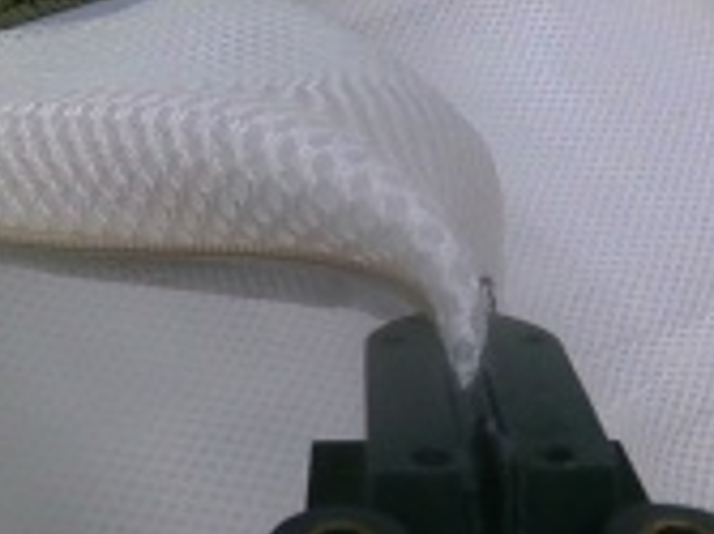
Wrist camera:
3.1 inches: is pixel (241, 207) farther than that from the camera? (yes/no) Yes.
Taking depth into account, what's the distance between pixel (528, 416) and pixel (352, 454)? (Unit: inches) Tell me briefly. Roughly 0.7 inches.
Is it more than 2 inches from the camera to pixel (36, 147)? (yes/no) Yes.
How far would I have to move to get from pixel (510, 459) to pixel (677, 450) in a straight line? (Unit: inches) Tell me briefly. 7.8 inches
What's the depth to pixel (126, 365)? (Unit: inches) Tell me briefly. Somewhere near 10.0 inches.
